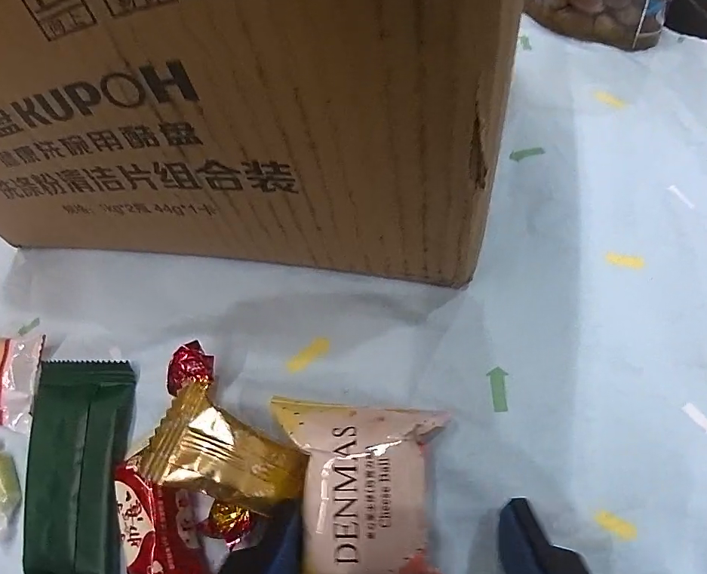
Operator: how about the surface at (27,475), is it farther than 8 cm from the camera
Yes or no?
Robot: Yes
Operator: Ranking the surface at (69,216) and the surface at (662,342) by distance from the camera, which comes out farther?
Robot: The surface at (69,216)
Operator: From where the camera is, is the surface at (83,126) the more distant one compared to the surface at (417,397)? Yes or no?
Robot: No
